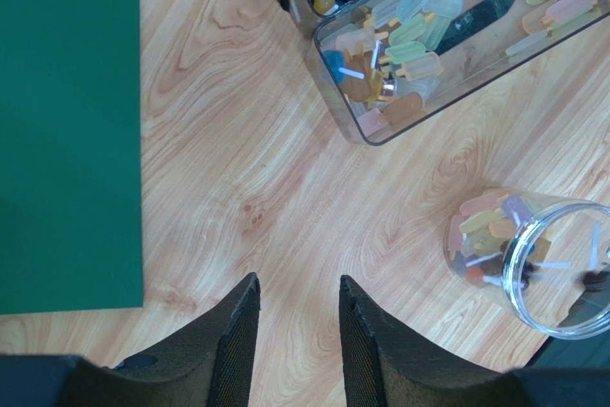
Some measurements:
1. Does the TCP fall short of the green notebook at (x=14, y=78) after 0.09 m along its heading?
A: No B: Yes
B
2. Does the TCP fall short of the jar at (x=531, y=239) after 0.15 m along its heading?
A: Yes B: No
B
3. Is the jar at (x=531, y=239) leftward or rightward of the gripper?
A: left B: right
B
4. Estimate the left/right move needed to align the gripper with the green notebook at (x=14, y=78).
A: left: 0.192 m B: right: 0.192 m
A
